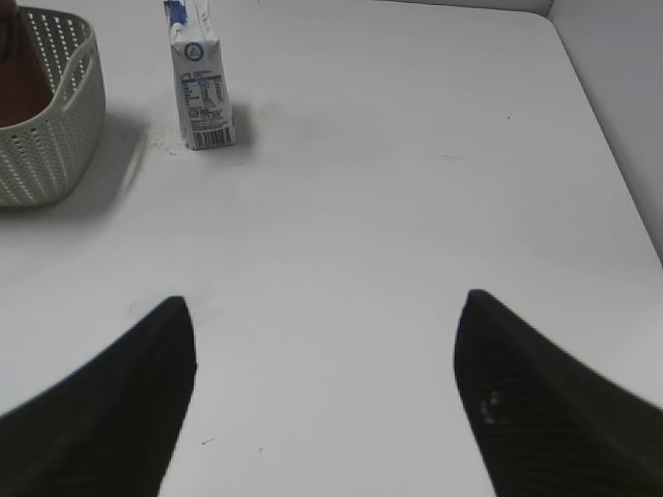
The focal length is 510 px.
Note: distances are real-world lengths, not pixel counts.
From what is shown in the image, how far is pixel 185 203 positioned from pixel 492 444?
0.34m

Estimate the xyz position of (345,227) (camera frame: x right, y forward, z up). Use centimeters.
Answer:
(0.9, 39.3, 0.2)

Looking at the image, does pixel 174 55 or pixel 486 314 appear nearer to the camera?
pixel 486 314

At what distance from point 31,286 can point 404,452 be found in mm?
266

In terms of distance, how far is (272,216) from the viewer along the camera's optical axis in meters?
0.40

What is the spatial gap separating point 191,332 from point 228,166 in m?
0.33

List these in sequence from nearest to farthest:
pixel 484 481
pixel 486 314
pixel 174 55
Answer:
pixel 486 314 < pixel 484 481 < pixel 174 55

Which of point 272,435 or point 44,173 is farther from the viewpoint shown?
point 44,173

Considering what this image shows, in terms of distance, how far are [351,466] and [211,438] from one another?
0.08 m

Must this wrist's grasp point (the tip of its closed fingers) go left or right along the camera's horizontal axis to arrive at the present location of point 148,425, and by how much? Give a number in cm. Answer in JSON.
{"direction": "left", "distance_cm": 3.2}

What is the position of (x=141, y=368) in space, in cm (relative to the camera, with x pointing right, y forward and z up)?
(-3.3, 8.9, -2.4)

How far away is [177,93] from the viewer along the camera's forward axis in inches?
15.65

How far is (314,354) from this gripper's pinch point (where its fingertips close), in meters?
0.21

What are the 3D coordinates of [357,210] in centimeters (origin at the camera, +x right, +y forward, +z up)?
(1.9, 40.4, 1.5)

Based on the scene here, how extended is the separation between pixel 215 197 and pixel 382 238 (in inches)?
5.38

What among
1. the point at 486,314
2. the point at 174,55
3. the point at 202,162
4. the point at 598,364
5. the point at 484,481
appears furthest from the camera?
the point at 202,162

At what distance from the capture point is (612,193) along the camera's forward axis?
43.1 centimetres

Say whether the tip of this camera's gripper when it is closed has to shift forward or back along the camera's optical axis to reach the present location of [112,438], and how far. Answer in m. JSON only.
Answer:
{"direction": "back", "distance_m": 0.044}

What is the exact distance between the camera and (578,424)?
70 millimetres

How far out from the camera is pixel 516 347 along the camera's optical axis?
0.302 feet

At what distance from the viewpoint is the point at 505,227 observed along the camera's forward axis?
15.76 inches

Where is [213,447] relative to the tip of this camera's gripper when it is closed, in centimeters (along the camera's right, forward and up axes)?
(-6.6, 16.5, -9.7)

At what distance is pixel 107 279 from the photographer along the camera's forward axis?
353 millimetres

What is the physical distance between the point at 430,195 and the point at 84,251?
267 mm

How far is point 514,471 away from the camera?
3.66 inches

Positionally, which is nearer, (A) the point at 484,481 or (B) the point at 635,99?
(A) the point at 484,481

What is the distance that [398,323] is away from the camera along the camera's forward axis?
34.1cm
